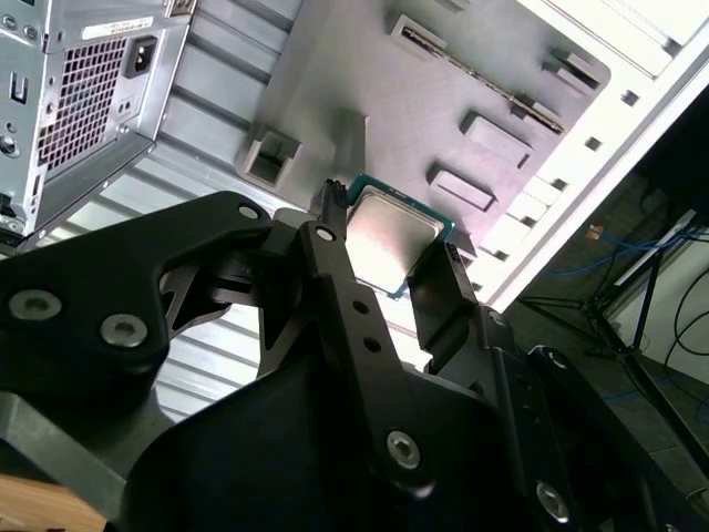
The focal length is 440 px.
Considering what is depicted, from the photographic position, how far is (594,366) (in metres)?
1.614

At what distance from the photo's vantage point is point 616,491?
0.293 ft

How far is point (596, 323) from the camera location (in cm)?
129.2

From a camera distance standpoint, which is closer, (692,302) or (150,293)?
(150,293)

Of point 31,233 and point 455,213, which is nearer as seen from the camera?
point 31,233

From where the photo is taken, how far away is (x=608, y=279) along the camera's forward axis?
141.6cm

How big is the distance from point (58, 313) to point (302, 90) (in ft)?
0.966

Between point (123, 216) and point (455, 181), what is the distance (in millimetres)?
290

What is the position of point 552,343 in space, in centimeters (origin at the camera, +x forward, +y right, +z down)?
(155.3, 70.7, 28.3)

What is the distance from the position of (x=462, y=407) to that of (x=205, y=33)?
1.052 ft

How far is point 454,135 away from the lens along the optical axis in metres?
0.341

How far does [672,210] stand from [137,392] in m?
1.578

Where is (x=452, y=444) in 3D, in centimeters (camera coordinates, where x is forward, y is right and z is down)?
(7.7, 1.7, 3.2)

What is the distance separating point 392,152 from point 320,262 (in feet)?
0.873

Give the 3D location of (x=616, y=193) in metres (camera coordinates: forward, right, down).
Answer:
(1.271, 0.769, -0.205)

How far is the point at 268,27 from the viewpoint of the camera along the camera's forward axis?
30.7 cm

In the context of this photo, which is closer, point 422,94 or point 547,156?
point 422,94

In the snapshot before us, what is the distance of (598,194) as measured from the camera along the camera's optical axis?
372 mm

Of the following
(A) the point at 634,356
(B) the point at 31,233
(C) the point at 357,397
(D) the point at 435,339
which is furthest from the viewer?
(A) the point at 634,356

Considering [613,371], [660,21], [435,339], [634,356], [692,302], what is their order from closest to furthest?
1. [435,339]
2. [660,21]
3. [634,356]
4. [692,302]
5. [613,371]

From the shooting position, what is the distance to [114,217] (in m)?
0.389

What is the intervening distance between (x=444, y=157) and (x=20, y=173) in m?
0.275

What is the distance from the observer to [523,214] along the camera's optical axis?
38.5cm
